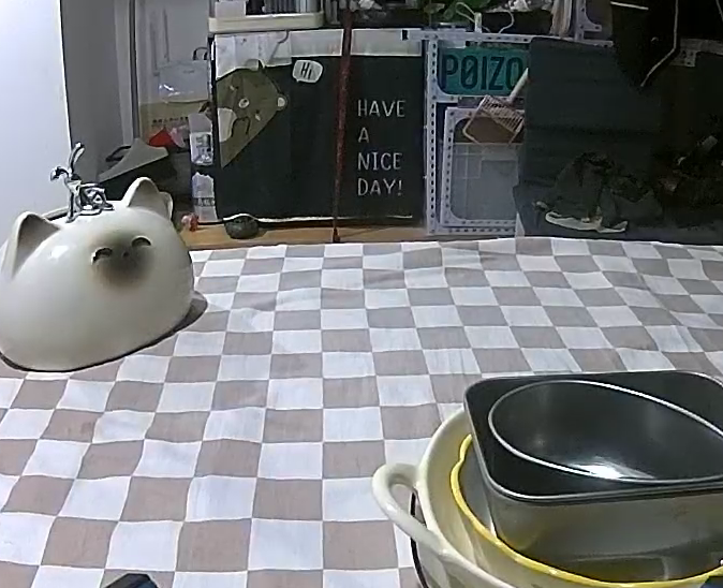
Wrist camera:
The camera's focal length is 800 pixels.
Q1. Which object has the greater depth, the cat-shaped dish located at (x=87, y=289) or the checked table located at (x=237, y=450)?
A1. cat-shaped dish

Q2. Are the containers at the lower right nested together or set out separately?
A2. They are nested inside one another.

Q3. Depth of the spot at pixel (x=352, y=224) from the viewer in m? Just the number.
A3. 2.41

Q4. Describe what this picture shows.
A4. A table with a checked cloth holds a glossy cream cat-shaped object on the left and a stack of bowls and metal containers at the lower right, with a dark sign and assorted clutter behind.

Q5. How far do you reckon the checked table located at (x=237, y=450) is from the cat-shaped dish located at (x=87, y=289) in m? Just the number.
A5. 0.19

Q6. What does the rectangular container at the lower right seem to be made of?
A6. Shiny metal

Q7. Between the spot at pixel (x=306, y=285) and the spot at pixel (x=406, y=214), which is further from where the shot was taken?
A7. spot at pixel (x=406, y=214)

